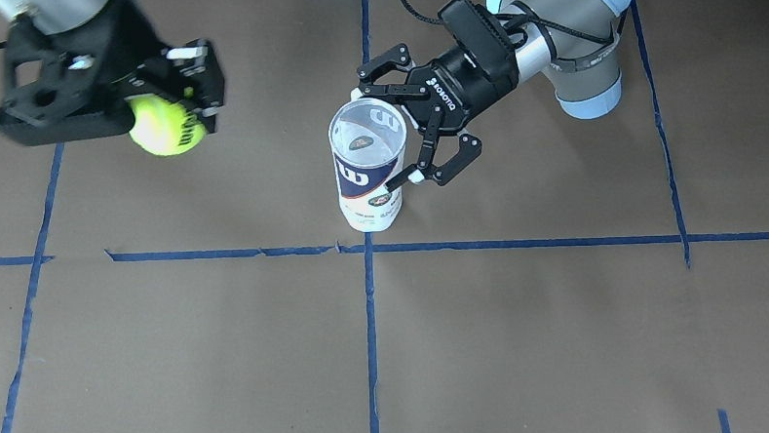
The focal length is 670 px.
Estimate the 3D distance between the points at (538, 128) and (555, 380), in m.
0.331
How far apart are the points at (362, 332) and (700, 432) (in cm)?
39.9
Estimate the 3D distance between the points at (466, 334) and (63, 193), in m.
0.531
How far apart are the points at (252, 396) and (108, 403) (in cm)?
16.0
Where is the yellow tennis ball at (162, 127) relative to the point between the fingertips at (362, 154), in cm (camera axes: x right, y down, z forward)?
-15.9, -2.1, -12.2
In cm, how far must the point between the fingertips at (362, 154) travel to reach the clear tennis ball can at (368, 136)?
6.8
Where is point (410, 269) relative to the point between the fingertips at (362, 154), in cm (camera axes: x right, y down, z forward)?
4.9, 13.8, 13.0
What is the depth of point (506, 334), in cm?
80.0
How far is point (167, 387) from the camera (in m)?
0.757
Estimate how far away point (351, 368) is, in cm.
77.7
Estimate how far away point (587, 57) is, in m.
0.716
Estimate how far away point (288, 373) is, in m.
0.769
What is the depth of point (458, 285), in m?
0.823
